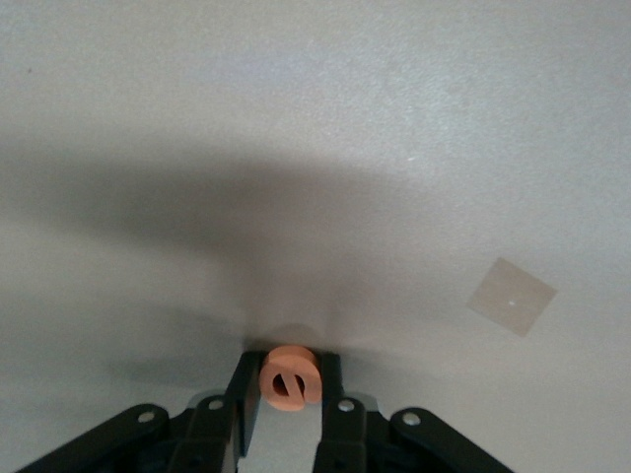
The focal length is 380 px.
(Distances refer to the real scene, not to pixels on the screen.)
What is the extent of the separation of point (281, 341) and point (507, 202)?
4.11 inches

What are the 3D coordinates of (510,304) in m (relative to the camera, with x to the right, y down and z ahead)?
(0.078, 0.027, 0.155)

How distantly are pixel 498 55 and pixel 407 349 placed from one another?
117 millimetres

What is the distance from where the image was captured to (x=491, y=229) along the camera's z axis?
0.148 metres

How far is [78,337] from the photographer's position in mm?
154

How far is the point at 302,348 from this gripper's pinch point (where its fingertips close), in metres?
0.017

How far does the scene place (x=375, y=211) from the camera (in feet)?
0.476

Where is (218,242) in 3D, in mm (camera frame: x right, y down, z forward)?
(-38, 2, 147)

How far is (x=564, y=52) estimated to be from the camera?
13.4 cm

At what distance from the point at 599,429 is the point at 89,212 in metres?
0.234

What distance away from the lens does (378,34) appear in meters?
0.131

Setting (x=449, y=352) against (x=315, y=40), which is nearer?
(x=315, y=40)

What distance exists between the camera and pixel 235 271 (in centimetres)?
14.9

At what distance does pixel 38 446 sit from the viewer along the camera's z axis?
0.165 metres

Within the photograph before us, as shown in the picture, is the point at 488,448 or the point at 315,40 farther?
the point at 488,448

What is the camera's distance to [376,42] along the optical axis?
0.433 ft

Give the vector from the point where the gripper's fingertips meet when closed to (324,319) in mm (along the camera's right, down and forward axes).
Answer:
(14, -27, -9)

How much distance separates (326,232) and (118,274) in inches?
3.27

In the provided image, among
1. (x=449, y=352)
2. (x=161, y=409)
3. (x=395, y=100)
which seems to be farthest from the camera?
(x=449, y=352)

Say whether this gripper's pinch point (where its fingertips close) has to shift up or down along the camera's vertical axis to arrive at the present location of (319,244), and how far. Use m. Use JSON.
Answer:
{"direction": "up", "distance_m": 0.057}

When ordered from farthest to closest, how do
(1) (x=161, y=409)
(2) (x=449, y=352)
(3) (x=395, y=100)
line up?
(2) (x=449, y=352), (3) (x=395, y=100), (1) (x=161, y=409)

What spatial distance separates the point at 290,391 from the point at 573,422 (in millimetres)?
127

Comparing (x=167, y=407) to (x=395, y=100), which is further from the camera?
(x=167, y=407)

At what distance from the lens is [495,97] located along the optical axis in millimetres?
137

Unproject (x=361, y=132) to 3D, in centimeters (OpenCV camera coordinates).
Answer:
(1.6, -3.8, 13.9)

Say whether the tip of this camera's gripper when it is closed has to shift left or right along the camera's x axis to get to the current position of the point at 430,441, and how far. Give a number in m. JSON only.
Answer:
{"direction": "right", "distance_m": 0.040}

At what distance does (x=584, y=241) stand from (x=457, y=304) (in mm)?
55
